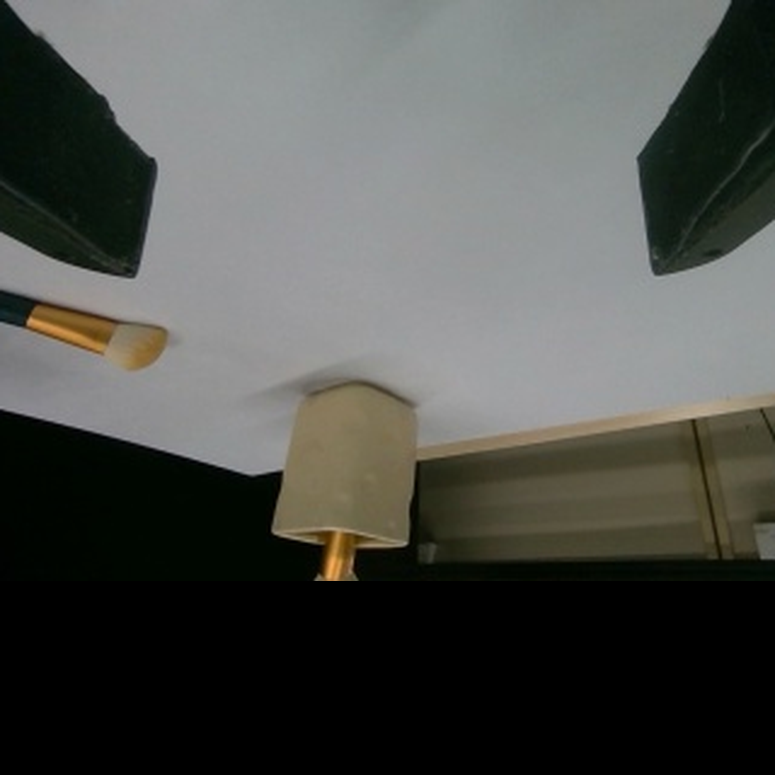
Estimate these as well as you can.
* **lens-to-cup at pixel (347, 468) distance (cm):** 37.0
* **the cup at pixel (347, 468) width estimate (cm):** 9.4
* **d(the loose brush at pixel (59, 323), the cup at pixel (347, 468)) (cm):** 20.8
